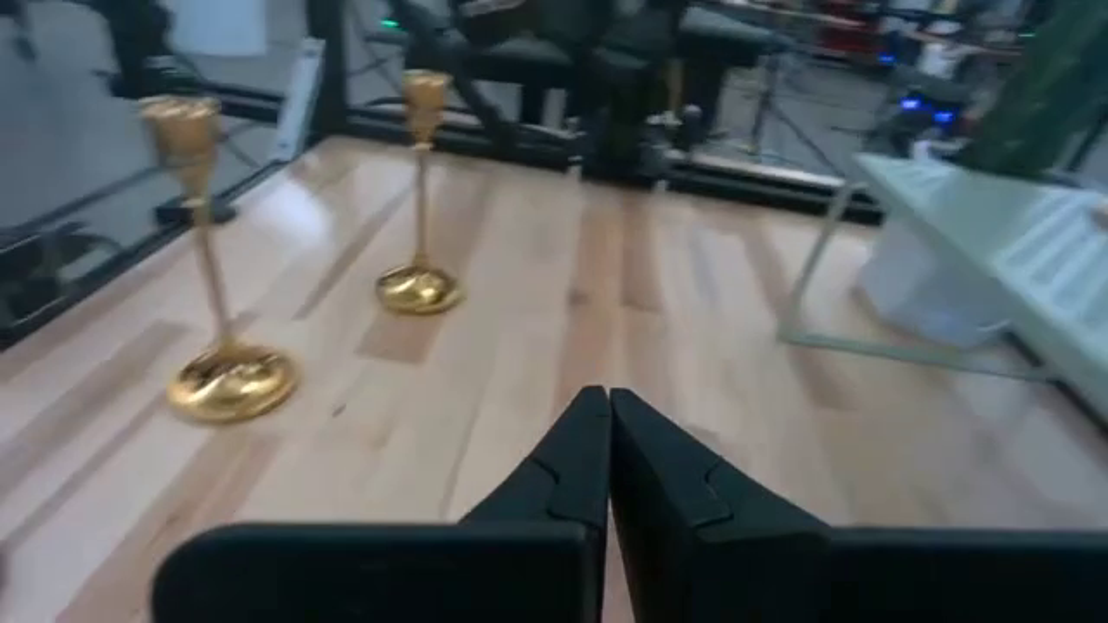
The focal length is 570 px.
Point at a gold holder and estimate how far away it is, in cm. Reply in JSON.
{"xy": [418, 286], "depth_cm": 42.3}
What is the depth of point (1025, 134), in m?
0.421
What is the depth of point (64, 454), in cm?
27.4
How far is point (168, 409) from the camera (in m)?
0.305
